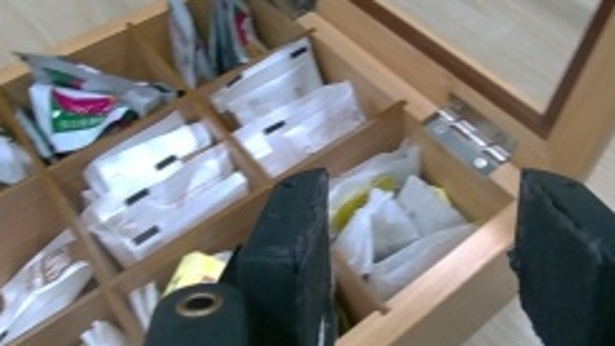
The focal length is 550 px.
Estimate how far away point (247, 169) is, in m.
0.230
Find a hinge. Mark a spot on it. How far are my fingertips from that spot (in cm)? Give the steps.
Where the fingertips would meet: at (418, 206), depth ≈ 11.2 cm
Hinge: at (480, 144), depth ≈ 22.8 cm
Ahead = object depth - fingertip depth = 22.8 - 11.2 = 11.6 cm
Right of the fingertips ≈ 3.5 cm
Down from the fingertips ≈ -1.9 cm
Straight-line distance = √(ahead² + right² + down²) = √(11.6² + 3.5² + (-1.9)²) = 12.3 cm
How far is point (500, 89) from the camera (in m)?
0.223
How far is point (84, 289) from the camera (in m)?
0.210
